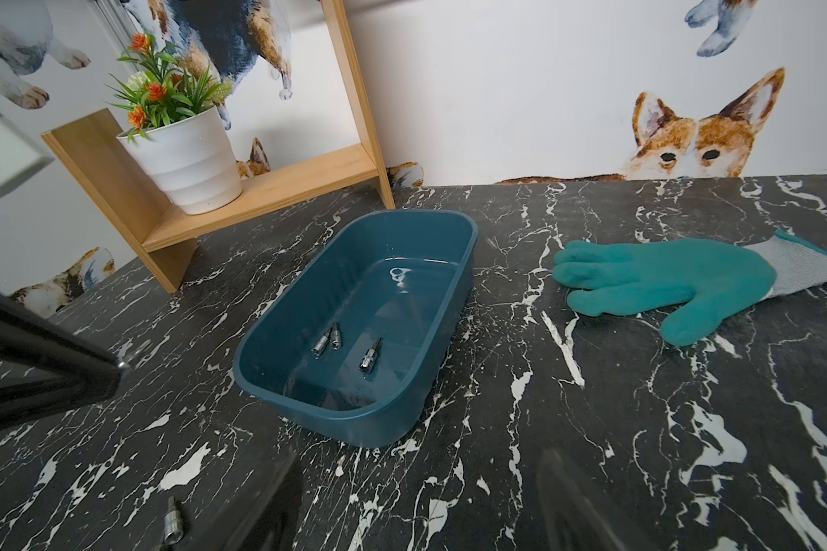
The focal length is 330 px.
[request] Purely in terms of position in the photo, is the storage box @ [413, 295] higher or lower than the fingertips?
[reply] higher
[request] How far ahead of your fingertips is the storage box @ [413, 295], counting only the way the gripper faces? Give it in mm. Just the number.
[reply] 270
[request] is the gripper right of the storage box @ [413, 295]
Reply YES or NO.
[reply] YES
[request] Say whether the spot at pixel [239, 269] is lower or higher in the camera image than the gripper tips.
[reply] higher
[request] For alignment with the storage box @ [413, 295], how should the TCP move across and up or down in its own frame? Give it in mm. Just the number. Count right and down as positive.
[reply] [-13, 99]
